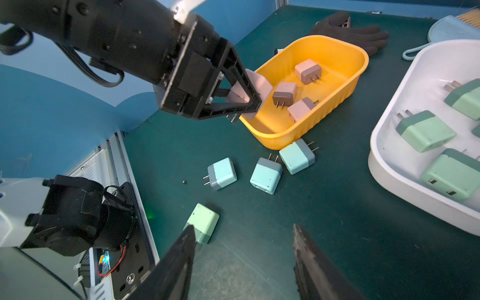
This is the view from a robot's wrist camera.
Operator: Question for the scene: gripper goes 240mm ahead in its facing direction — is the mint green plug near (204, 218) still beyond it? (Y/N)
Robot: N
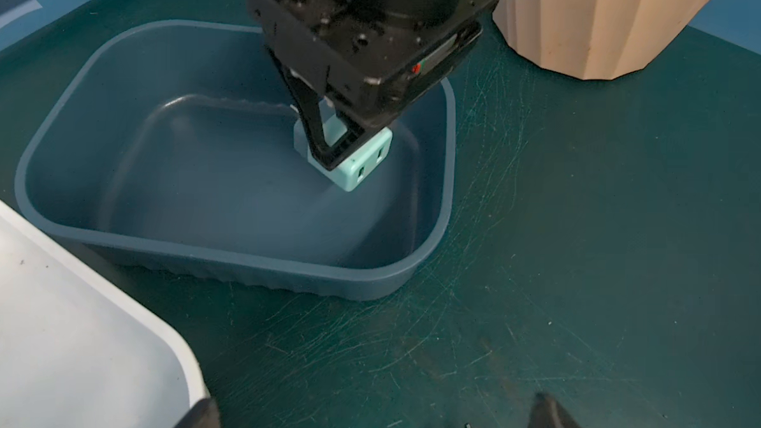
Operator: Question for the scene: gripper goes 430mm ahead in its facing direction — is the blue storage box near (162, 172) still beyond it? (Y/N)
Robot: N
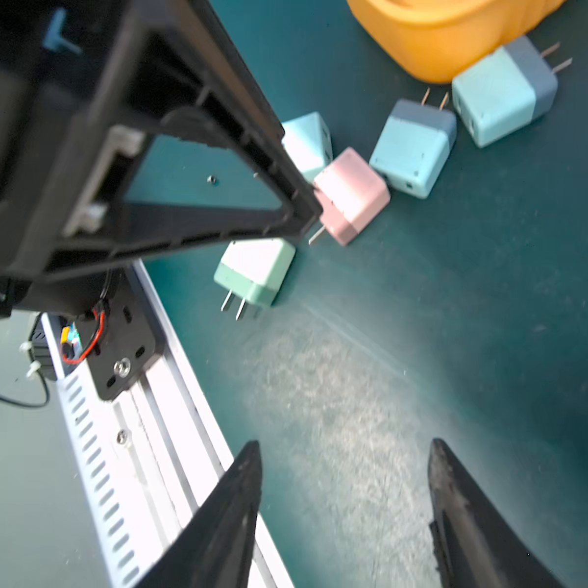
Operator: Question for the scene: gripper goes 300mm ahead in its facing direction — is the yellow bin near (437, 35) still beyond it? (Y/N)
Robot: N
